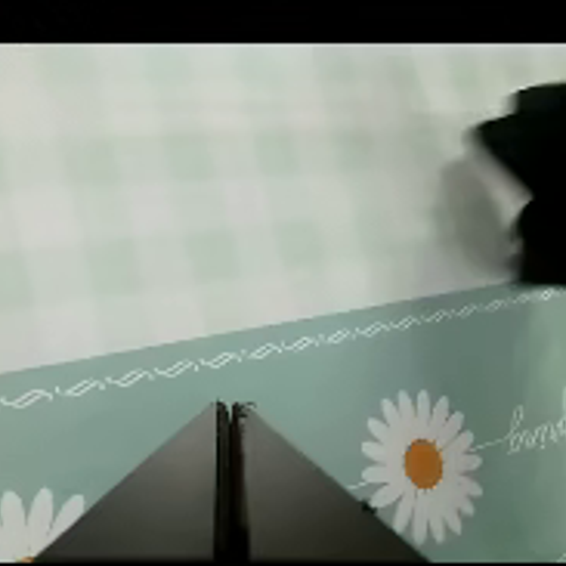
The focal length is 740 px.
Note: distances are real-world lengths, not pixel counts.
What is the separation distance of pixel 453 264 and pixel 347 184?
0.391ft

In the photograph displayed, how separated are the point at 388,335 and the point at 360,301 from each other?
0.036 meters

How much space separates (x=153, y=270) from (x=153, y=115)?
0.387 ft

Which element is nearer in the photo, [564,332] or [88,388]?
[88,388]

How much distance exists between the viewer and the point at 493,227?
2.253 feet

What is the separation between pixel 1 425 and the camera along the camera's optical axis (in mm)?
438

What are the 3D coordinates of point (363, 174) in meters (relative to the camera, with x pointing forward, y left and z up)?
(0.629, -0.067, 0.090)

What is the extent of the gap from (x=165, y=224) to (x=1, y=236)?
0.374ft

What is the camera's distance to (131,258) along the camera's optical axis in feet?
1.667

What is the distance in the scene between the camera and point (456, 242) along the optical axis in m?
0.660

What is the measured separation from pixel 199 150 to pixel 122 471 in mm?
241

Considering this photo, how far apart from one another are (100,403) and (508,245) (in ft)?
1.330

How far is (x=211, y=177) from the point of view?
55.6 cm

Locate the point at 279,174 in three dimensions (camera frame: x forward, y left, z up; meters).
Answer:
(0.587, 0.003, 0.085)

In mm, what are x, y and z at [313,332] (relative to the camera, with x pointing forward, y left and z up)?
(565, -23, -38)

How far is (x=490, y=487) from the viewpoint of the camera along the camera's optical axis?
61.1cm

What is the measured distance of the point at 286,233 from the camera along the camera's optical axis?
1.889 ft

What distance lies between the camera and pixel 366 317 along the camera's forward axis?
593 millimetres

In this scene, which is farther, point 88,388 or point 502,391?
point 502,391

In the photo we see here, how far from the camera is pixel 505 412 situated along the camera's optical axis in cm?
63.9
